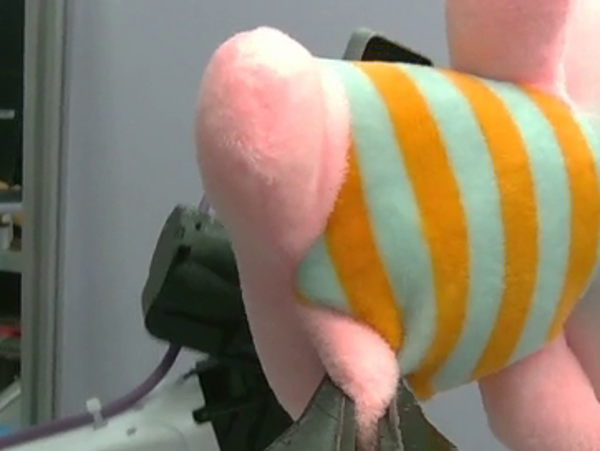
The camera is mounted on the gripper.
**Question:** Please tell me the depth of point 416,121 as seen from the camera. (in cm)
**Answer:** About 14.0 cm.

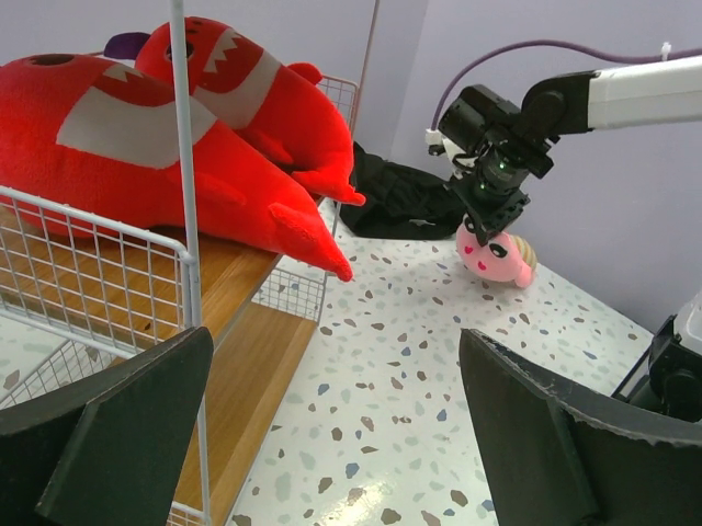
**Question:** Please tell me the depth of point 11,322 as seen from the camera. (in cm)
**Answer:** About 49.4 cm.

